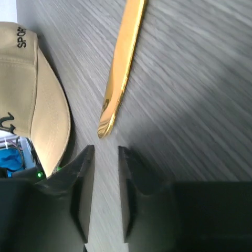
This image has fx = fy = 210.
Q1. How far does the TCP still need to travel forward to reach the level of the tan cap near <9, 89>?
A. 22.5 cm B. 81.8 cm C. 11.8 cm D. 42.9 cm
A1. C.

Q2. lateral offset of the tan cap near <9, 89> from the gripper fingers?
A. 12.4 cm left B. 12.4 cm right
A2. A.

